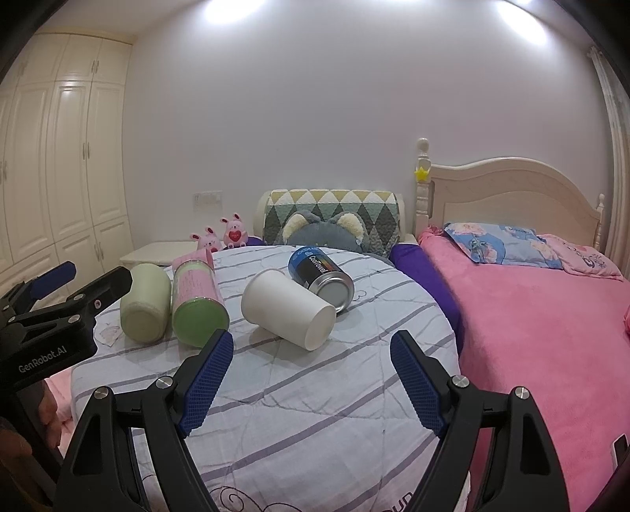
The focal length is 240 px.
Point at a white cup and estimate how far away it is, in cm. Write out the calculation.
Pixel: (274, 303)
Opposite edges: (245, 287), (332, 328)
Apparent size = sqrt((332 - 245)^2 + (328 - 287)^2) = 96 px
Physical size: about 10.4 cm
Distance = focal length * physical size / apparent size = 240 * 10.4 / 96 = 26.0 cm
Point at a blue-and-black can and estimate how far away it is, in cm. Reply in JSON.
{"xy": [311, 269], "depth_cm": 31.3}
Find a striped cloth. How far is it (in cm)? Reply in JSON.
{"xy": [322, 429], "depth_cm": 15.6}
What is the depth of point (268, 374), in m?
0.216
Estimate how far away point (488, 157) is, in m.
0.979
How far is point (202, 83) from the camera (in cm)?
110.4
